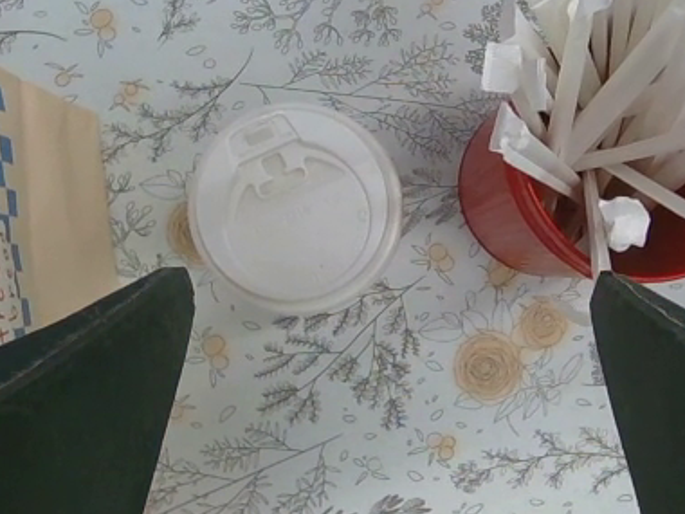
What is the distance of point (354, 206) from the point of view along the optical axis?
0.29 metres

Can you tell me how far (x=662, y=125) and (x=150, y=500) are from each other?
33.4cm

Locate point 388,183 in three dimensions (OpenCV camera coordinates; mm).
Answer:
(19, -31, 294)

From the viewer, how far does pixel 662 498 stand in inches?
4.37

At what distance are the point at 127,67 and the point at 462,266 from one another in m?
0.23

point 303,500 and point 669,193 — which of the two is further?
point 303,500

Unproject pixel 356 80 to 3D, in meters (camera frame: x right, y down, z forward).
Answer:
(0.008, -0.105, 0.413)

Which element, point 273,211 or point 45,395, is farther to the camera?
point 273,211

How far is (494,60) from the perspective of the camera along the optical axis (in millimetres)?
199

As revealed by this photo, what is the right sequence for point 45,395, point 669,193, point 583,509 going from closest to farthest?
point 45,395 < point 669,193 < point 583,509

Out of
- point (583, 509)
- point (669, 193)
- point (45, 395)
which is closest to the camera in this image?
point (45, 395)

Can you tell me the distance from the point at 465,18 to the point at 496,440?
0.25 m

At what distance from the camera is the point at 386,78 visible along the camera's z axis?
41.3 centimetres

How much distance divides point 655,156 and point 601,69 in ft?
0.14

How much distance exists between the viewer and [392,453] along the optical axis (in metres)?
0.41

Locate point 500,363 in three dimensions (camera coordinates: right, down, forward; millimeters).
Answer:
(92, 61, 409)

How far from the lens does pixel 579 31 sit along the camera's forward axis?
216mm

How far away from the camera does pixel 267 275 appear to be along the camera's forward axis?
28.8 cm

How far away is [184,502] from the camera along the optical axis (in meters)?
0.41

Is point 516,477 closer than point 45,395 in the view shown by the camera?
No

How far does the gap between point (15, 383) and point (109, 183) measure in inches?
13.59

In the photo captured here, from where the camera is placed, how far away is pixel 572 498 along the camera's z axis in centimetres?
40.7

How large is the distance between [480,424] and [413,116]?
7.20 inches
